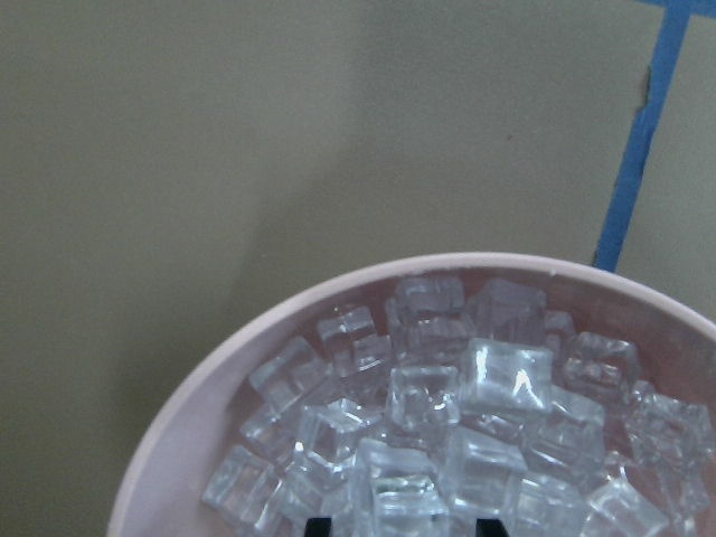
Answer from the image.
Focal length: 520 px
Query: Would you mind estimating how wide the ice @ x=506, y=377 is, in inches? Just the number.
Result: 1.0
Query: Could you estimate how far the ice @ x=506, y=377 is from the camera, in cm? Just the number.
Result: 15.3
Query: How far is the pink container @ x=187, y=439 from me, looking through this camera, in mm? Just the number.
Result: 159
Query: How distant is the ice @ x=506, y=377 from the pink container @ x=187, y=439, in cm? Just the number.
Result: 9.8
